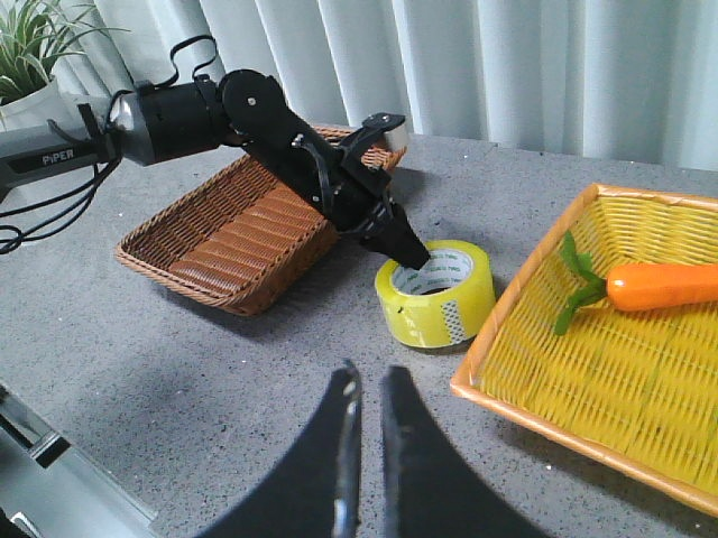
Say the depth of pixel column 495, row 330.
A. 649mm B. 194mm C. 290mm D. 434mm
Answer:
D
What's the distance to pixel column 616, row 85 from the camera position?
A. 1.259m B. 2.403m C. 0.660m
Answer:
C
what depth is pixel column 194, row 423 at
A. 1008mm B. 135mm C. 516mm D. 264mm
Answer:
C
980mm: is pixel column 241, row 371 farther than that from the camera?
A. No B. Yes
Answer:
A
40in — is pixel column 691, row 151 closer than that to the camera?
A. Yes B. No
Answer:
A
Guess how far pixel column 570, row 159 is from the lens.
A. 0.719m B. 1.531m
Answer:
A
